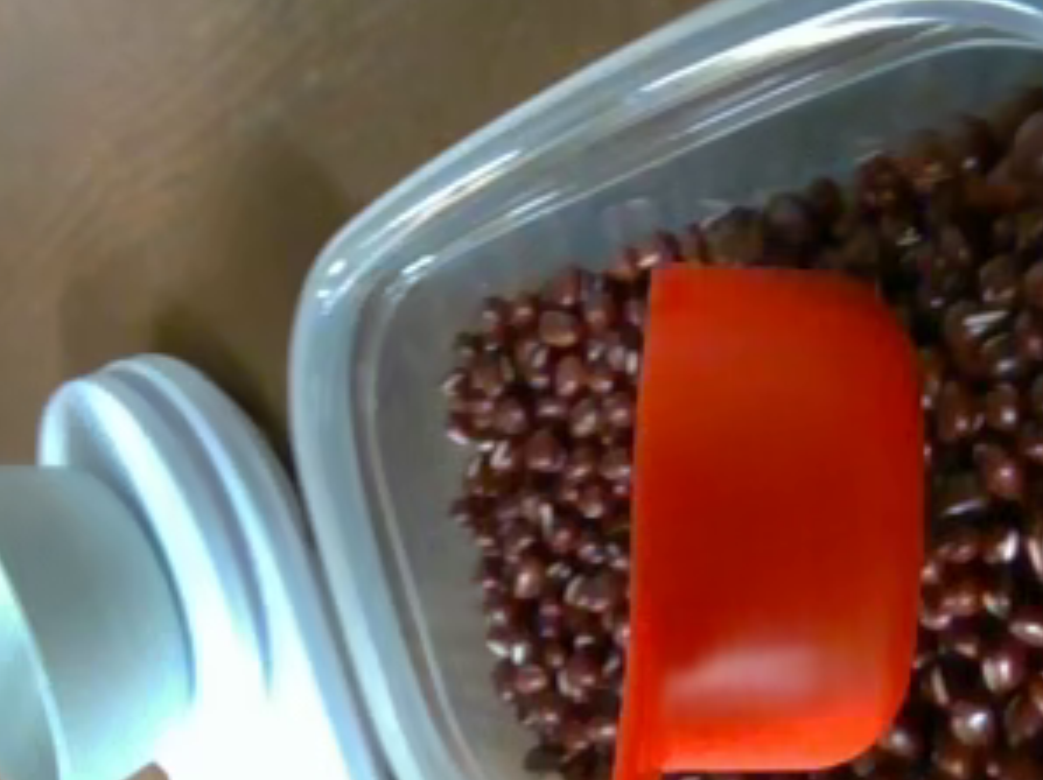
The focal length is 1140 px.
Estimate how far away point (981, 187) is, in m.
0.127
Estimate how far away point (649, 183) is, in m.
0.148
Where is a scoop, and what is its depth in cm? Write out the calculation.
Pixel: (778, 417)
Edges: (630, 582), (916, 605)
Size in pixels = sqrt((916 - 630)**2 + (605 - 582)**2) = 287 px
Physical size ~ 3.0 cm
Depth = focal length * physical size / size in pixels = 1140 * 3.0 / 287 = 11.9 cm
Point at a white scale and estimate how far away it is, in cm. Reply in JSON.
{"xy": [274, 767], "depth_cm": 37.4}
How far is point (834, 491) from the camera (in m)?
0.115
